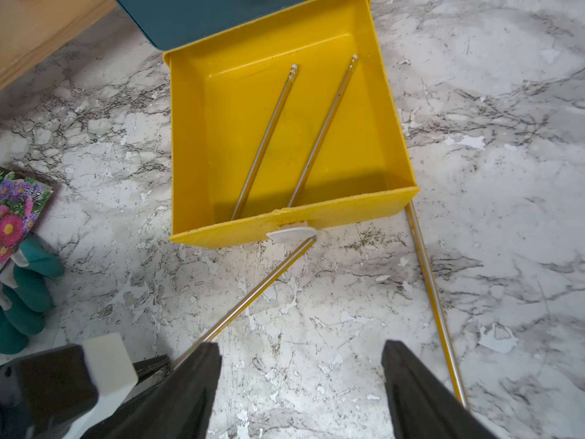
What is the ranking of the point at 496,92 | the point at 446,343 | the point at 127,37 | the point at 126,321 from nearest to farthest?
the point at 446,343 < the point at 496,92 < the point at 126,321 < the point at 127,37

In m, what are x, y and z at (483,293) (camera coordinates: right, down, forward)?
(0.152, 0.054, 0.195)

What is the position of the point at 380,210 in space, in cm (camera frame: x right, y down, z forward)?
(7.1, -0.7, 19.9)

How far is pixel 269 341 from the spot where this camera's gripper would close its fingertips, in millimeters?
136

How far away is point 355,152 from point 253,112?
0.397ft

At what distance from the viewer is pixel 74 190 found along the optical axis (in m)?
0.305

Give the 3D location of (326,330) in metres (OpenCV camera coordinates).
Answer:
(0.030, 0.089, 0.212)

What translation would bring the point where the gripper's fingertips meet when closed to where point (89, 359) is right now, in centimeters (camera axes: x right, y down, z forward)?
(-9.5, 1.0, 1.9)

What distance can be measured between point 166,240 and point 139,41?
276 millimetres

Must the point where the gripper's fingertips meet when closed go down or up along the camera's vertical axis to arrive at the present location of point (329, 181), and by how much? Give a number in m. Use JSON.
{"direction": "up", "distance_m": 0.085}

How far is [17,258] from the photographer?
27.5 centimetres

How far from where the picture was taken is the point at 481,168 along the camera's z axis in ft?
0.708

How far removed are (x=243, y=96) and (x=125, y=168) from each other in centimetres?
16.4

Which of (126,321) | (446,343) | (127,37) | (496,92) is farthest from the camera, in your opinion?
(127,37)

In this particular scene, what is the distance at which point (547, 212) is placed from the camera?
7.80 inches

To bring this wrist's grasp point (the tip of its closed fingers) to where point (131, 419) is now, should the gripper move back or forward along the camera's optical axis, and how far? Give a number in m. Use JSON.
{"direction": "back", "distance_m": 0.032}

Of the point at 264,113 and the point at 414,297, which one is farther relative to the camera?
the point at 264,113

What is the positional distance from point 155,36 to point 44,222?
0.260m

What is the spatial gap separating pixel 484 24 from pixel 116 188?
1.421 feet

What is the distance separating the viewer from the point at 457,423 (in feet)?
0.201

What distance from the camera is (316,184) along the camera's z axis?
0.787ft

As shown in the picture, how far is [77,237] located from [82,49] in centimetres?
27.3

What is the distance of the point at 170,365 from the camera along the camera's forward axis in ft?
0.762

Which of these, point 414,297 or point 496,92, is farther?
point 496,92

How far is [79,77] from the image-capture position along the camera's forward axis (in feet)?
1.151

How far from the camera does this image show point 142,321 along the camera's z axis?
0.248m
